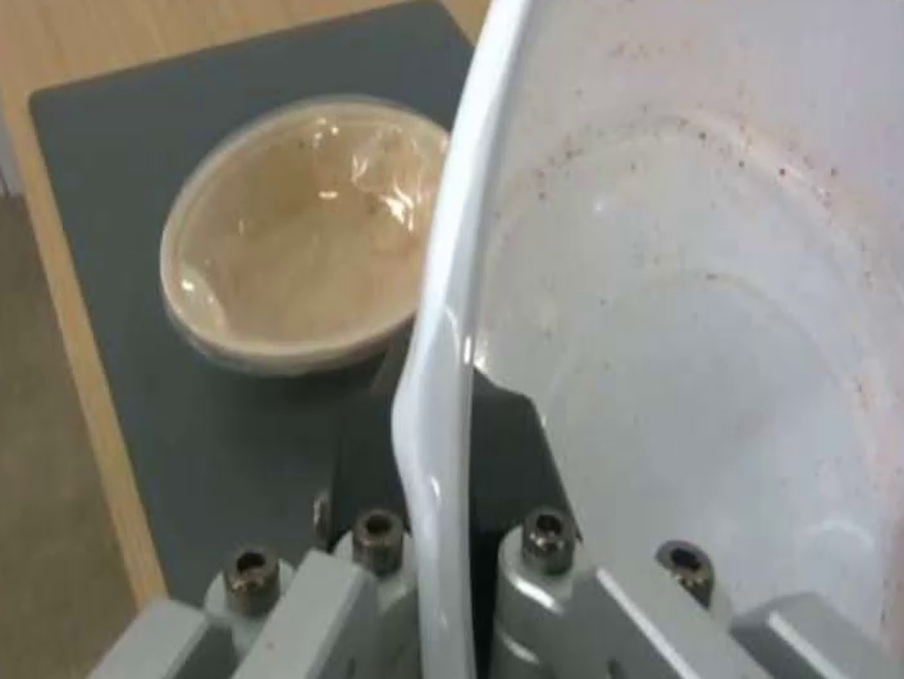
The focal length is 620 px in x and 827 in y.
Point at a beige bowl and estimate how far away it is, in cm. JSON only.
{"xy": [295, 235], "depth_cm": 42.4}
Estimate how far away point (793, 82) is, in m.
0.17
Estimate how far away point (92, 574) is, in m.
1.13
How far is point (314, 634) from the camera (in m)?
0.08
